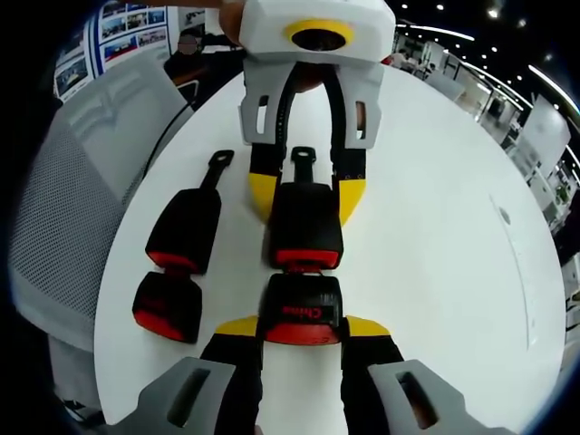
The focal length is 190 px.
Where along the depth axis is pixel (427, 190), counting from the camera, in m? 0.212 m
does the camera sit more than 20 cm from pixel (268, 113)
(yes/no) no
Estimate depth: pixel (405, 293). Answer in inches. 5.6 in
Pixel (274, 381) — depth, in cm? 10.4 cm
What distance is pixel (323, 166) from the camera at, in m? 0.219 m
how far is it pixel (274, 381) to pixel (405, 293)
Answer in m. 0.129 m
